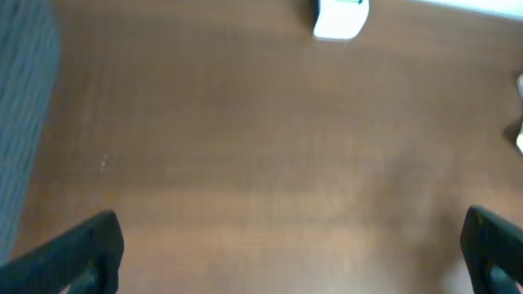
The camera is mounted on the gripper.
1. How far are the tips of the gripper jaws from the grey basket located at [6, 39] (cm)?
32.5 cm
